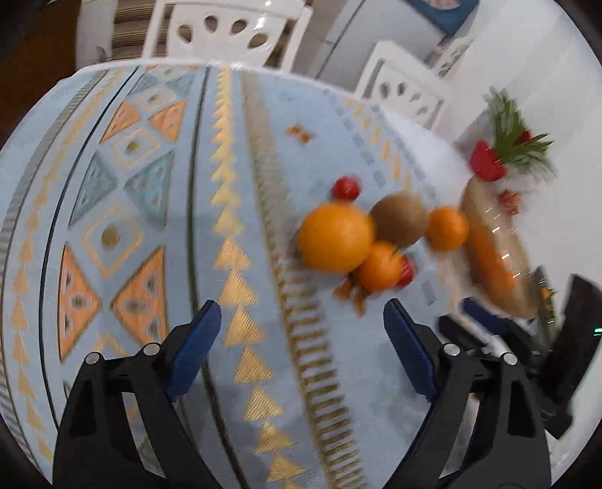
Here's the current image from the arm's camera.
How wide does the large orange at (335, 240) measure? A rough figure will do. 52 mm
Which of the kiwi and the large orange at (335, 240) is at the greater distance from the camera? The kiwi
